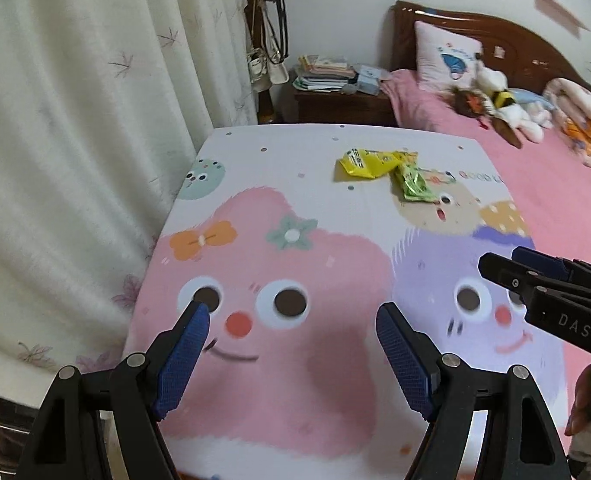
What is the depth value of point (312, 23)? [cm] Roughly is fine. About 105 cm
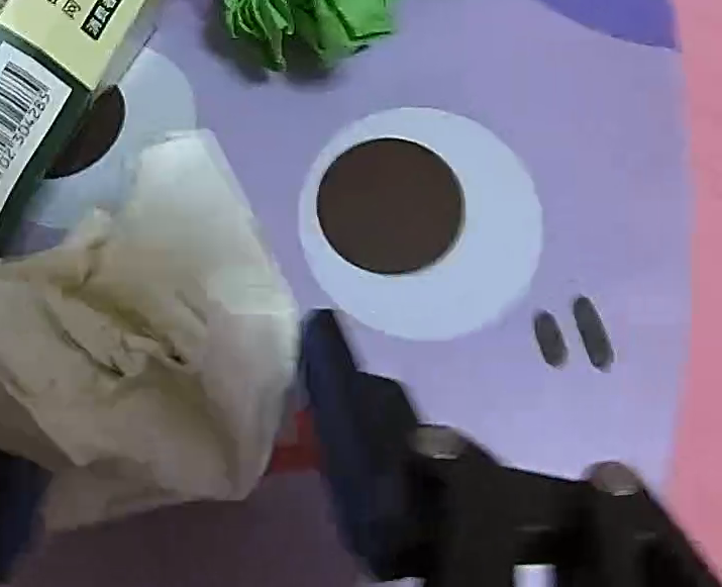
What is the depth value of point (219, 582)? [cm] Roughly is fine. About 12 cm
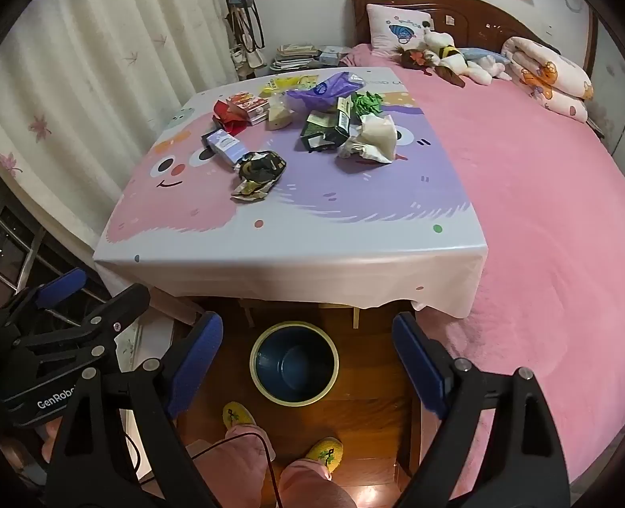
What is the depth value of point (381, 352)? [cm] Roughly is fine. About 80 cm
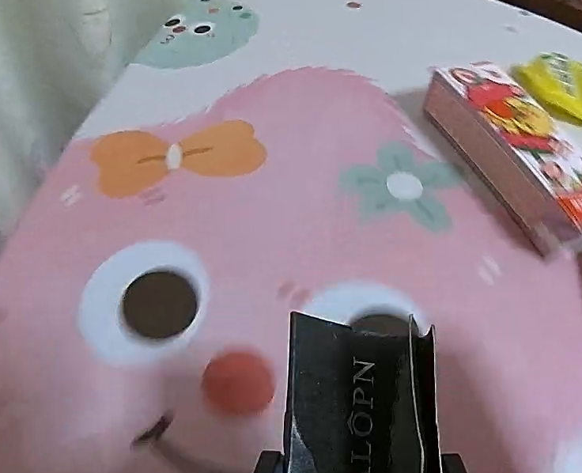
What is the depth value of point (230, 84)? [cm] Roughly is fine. About 35 cm
